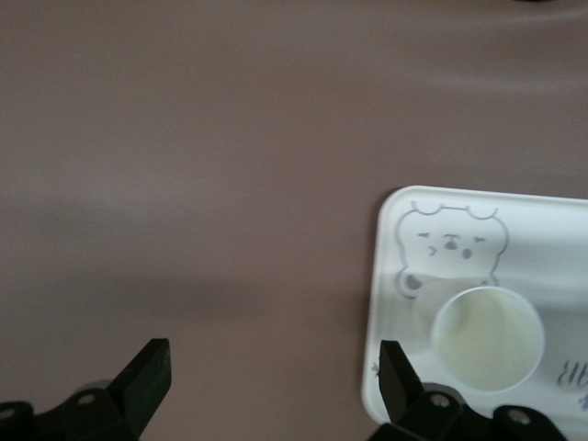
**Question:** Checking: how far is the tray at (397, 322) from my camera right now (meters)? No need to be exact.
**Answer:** Roughly 0.33 m from the viewpoint.

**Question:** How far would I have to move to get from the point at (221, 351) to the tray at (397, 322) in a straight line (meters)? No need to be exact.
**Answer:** Looks like 0.17 m.

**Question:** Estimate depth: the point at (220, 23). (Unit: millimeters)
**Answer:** Roughly 332 mm from the viewpoint.

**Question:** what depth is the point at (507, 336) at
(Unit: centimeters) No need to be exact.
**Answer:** 32 cm.

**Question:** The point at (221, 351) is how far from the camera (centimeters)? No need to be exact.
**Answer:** Approximately 34 cm.

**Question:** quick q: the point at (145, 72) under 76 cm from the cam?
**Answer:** yes

